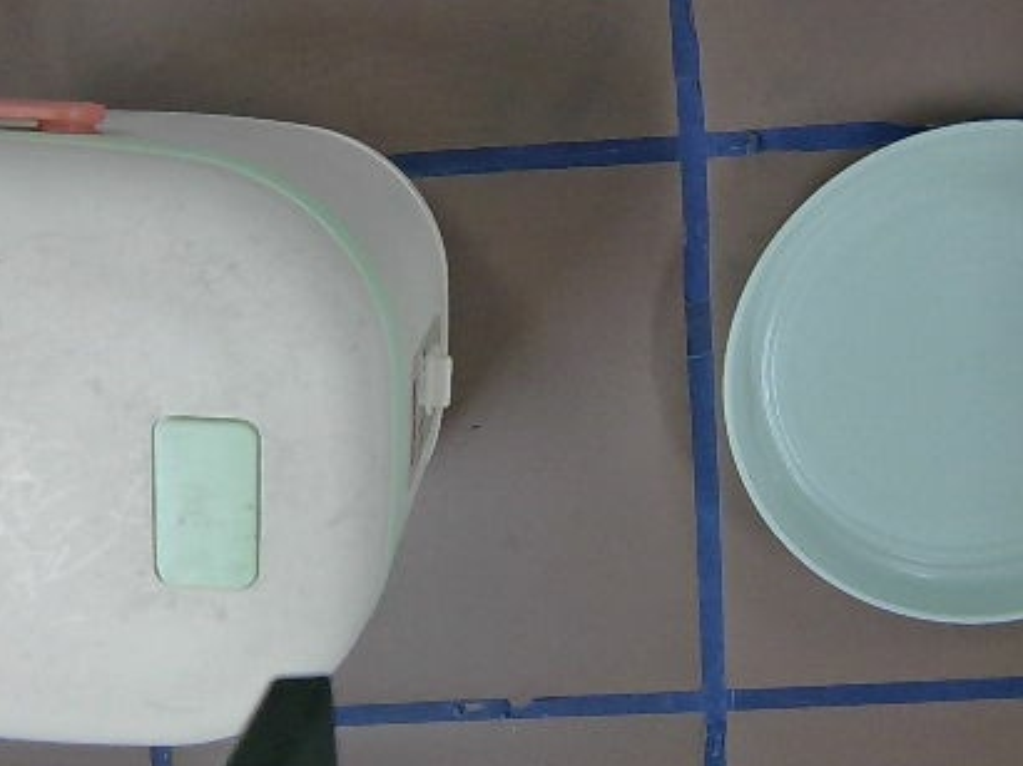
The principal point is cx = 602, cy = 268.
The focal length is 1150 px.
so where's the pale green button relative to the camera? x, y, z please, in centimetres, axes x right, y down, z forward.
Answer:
-9.7, 4.6, 28.3
